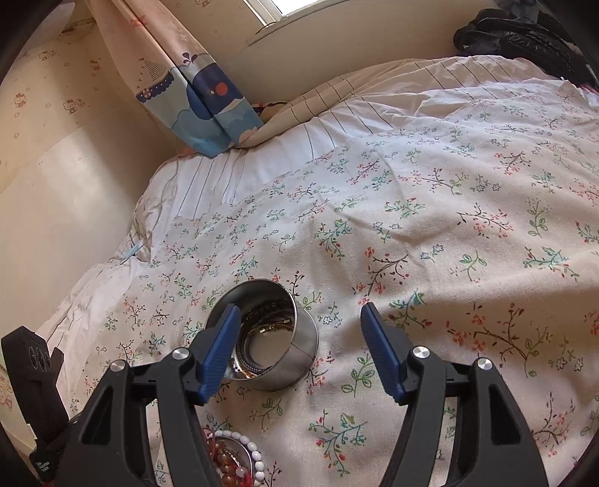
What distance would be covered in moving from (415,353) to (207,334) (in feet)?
0.28

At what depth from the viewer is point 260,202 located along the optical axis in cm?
43.2

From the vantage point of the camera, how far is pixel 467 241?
0.15 m

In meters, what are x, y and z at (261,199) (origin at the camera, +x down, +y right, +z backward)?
(-0.103, -0.079, -0.445)

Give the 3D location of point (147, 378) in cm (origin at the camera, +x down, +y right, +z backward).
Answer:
(4.8, -5.8, -6.2)

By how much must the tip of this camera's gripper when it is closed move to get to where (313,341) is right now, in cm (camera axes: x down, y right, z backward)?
(4.4, 1.0, -6.5)

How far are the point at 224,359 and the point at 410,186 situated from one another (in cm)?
23.9

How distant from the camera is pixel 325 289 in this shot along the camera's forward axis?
0.759 feet

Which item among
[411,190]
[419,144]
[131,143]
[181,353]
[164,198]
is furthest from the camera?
[131,143]

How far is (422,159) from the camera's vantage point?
0.846 ft

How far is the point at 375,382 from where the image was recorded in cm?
14.2

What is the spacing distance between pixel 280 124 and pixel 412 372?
2.698 feet

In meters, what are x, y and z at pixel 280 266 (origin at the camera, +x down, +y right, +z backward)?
(0.018, -0.024, -0.272)

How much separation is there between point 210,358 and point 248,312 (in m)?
0.15

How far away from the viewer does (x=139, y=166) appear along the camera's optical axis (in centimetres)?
83.7

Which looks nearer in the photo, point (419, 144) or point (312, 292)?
point (312, 292)

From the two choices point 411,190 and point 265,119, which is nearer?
point 411,190

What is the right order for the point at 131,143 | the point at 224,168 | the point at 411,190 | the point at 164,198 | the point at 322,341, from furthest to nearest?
the point at 131,143
the point at 224,168
the point at 164,198
the point at 411,190
the point at 322,341

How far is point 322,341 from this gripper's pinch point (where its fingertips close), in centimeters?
8.4

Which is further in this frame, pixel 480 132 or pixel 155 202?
pixel 155 202

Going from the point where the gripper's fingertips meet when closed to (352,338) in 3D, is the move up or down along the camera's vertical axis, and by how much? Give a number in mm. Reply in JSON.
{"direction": "down", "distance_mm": 34}

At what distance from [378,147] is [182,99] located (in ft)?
2.55

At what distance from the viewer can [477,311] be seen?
0.365ft

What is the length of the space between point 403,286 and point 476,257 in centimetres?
6.4

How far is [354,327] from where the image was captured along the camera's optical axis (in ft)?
0.58

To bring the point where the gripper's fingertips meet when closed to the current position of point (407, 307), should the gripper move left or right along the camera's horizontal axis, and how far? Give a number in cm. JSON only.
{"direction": "right", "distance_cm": 7.3}

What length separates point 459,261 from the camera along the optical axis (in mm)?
145
